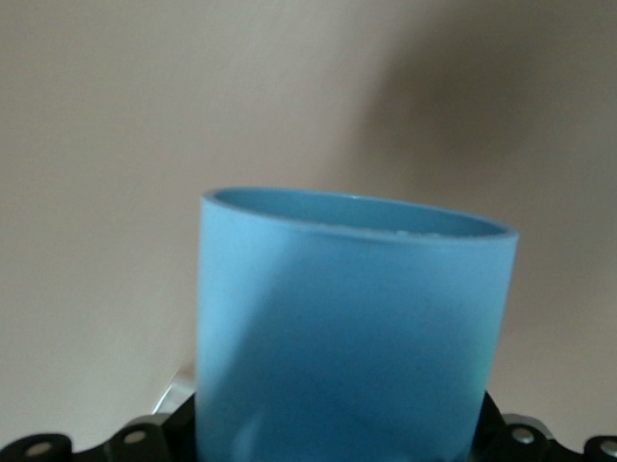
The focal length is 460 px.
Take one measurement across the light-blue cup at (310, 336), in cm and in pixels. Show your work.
Real size ~ 6.7 cm
Endpoints: (197, 333), (495, 342)
Apparent size = sqrt((495 - 197)**2 + (342 - 333)**2) = 298 px
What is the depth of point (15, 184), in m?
0.324
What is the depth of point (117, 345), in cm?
39.4
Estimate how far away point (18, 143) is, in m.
0.309
